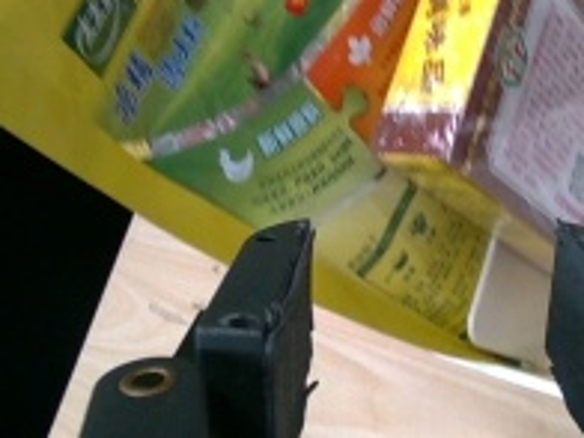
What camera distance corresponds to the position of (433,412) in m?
0.248

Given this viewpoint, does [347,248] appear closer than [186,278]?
Yes

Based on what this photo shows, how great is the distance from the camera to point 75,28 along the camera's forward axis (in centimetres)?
11.1

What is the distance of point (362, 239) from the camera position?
0.510ft

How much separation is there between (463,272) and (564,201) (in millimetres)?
35

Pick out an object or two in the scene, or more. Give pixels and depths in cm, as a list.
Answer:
- pouch [186, 46]: 13.2 cm
- box [513, 58]: 13.5 cm

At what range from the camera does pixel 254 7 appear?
0.142 meters

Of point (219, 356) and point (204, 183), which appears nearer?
point (219, 356)

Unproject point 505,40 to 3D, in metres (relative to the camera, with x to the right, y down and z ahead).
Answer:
(0.045, -0.038, 0.133)

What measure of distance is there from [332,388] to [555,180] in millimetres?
169

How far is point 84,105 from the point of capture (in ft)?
0.368

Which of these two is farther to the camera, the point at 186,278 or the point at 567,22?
the point at 186,278

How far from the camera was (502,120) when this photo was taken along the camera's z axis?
135 mm

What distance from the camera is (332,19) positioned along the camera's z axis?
0.151m

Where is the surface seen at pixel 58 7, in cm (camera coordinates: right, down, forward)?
(-3.7, -3.4, 10.9)

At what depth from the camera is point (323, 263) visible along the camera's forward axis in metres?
0.153

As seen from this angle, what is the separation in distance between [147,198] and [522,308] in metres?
0.120

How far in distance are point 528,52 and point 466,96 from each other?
2.5 centimetres
